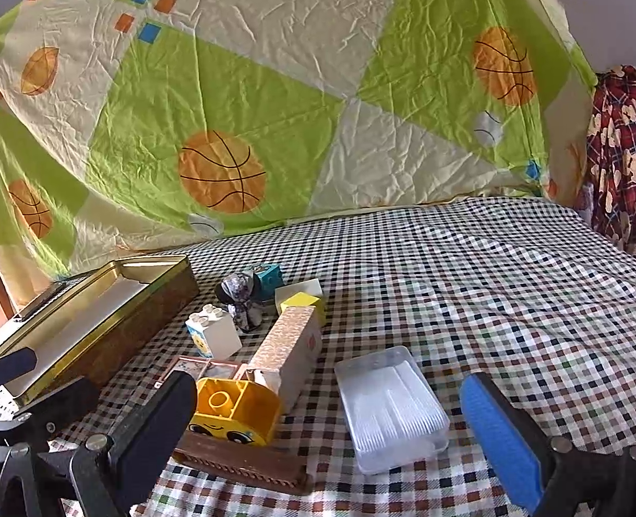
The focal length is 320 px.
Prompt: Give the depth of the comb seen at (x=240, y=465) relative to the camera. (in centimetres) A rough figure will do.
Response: 14 cm

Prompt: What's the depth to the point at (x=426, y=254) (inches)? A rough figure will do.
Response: 15 in

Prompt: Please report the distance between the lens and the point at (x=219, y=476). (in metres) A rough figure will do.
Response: 0.15 m

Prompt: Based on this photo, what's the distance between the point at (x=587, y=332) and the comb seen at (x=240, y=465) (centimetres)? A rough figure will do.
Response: 28 cm

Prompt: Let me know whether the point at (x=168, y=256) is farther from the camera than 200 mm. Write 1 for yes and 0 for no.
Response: 1

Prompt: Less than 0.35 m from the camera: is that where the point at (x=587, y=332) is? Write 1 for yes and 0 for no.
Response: 1

